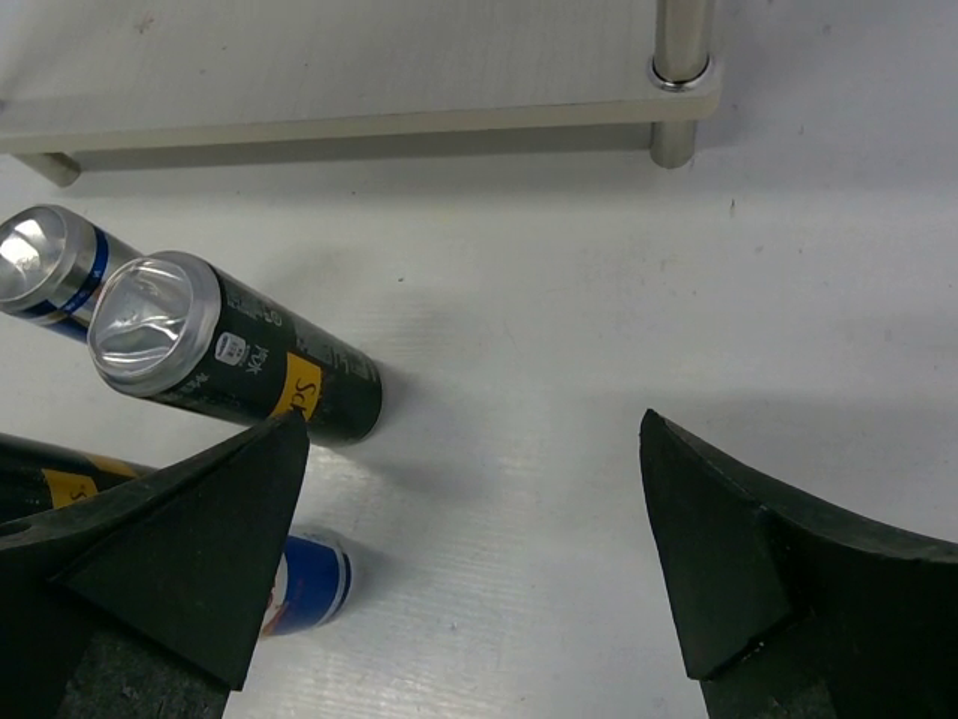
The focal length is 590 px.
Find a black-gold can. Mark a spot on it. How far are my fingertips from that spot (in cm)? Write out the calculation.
Where the fingertips would meet: pixel (470, 430), depth: about 14.9 cm
Black-gold can: pixel (184, 337), depth: about 20.0 cm
Ahead = object depth - fingertip depth = 20.0 - 14.9 = 5.1 cm
Right of the fingertips: about -9.9 cm
Down from the fingertips: about -2.5 cm
Distance = sqrt(ahead^2 + right^2 + down^2) = sqrt(5.1^2 + (-9.9)^2 + (-2.5)^2) = 11.4 cm
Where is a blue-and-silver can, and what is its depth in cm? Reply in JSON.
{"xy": [57, 258], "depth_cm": 24.5}
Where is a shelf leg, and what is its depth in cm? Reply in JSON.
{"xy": [54, 165], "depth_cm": 44.1}
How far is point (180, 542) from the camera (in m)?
0.091
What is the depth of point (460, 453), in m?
0.315
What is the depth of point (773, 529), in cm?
7.8
